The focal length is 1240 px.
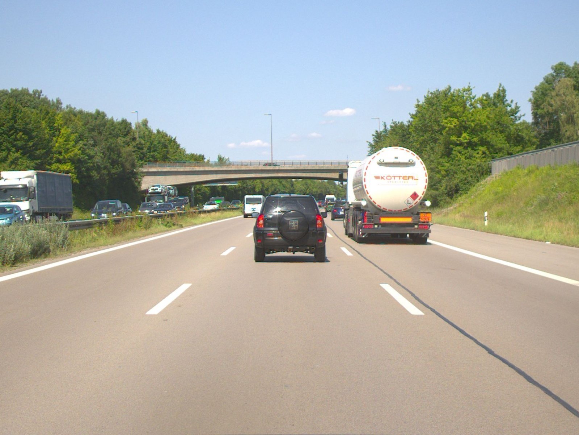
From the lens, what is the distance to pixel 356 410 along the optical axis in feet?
29.3

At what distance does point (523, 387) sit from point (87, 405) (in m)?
3.54

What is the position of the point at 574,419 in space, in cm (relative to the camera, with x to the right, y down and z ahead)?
(201, 141, 875)

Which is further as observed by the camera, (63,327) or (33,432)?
(63,327)

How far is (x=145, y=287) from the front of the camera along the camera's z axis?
21.4 m

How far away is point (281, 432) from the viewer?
8.08m

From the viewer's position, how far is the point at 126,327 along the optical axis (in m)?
14.8

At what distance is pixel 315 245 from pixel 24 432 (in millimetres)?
20603

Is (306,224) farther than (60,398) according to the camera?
Yes

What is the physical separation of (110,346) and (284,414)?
444 centimetres

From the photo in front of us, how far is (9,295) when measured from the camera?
19577 millimetres

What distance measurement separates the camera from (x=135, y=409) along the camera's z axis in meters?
9.05

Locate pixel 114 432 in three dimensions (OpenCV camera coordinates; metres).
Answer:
(-1.15, 1.40, 8.13)

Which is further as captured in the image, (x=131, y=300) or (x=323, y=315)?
(x=131, y=300)

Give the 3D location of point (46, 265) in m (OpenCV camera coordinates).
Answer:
(-5.47, 1.08, 27.87)

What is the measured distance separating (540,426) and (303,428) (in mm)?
1623

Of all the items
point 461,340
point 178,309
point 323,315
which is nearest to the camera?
point 461,340

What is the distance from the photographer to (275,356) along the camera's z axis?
12056 millimetres

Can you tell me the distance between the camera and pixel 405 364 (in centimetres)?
1160

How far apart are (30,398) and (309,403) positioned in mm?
2134

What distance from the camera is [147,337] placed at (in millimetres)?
13833

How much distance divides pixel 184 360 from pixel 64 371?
1.27 metres

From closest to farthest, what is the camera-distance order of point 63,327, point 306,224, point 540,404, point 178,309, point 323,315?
point 540,404 < point 63,327 < point 323,315 < point 178,309 < point 306,224
